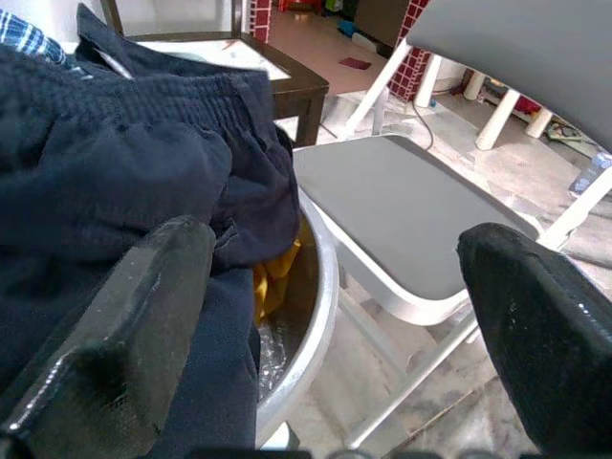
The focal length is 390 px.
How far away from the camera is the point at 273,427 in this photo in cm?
17.3

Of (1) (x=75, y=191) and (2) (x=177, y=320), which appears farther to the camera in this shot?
(1) (x=75, y=191)

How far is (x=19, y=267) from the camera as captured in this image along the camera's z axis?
0.129 m

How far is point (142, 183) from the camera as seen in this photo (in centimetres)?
14.2

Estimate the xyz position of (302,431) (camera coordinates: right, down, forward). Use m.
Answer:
(-0.003, 0.407, 0.772)

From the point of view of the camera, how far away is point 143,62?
0.902ft

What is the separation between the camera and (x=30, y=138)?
0.134 m

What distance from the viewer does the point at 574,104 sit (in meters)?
0.597

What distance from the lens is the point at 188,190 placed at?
158mm

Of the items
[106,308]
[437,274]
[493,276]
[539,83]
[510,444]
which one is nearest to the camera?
[106,308]

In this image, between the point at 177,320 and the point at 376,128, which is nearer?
the point at 177,320

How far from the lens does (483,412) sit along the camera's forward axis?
840mm

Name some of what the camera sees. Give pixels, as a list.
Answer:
- metal basin [311,316]

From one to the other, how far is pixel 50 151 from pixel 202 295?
0.276 feet

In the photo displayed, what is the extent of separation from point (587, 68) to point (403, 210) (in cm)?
34.4

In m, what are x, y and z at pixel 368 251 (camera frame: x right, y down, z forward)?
(0.090, 0.035, 0.542)

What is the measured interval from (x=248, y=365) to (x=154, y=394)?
0.319 feet
